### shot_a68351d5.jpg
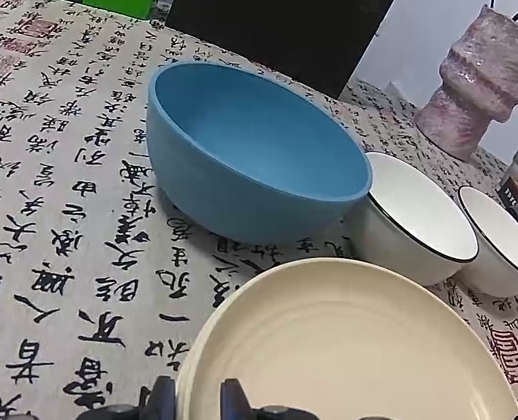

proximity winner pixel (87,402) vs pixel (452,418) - Pixel (87,402).
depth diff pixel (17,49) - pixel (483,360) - 5.9 inches.
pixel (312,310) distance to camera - 9.0 inches.
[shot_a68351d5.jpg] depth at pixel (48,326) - 7.7 inches.
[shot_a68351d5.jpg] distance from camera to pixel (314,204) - 9.5 inches.
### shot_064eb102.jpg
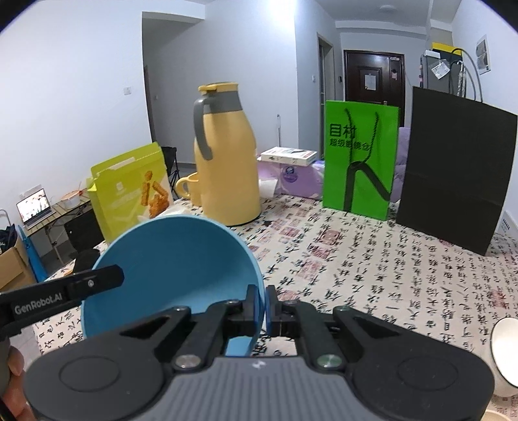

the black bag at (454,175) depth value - 14.9 inches.
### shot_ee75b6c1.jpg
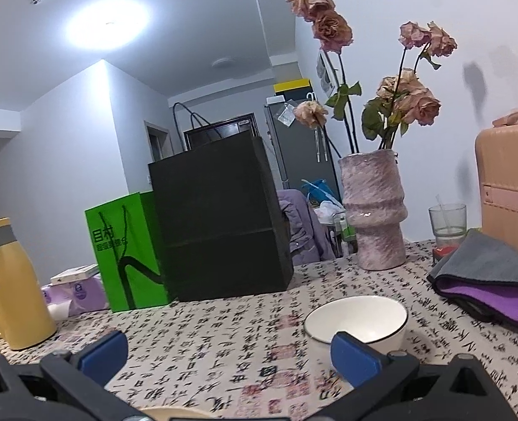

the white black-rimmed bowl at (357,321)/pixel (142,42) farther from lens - Pixel (142,42).
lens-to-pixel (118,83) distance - 123.7 inches.
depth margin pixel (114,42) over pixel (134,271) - 76.4 inches.
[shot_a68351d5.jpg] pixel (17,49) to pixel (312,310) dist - 14.7 inches.
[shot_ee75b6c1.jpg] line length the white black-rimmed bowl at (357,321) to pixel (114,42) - 132.4 inches.
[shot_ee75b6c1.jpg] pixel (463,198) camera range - 30.8 inches.
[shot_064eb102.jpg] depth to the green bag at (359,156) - 20.0 inches.
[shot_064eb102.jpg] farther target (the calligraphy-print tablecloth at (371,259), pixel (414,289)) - The calligraphy-print tablecloth at (371,259).
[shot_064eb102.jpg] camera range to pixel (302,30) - 85.9 inches.
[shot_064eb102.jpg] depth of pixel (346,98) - 159.0 inches.
